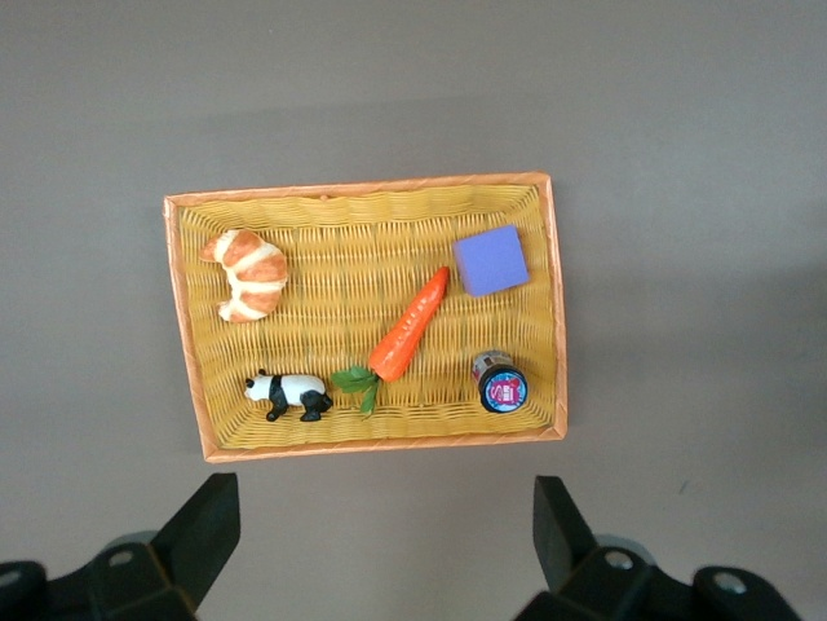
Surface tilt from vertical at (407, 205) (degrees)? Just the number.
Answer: 26
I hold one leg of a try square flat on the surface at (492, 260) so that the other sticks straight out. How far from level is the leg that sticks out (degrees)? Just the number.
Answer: 89
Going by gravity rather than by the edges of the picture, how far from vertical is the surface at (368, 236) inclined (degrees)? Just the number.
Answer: 89
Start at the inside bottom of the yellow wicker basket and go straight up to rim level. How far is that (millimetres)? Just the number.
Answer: 62
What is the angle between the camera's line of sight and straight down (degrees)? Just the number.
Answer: 7
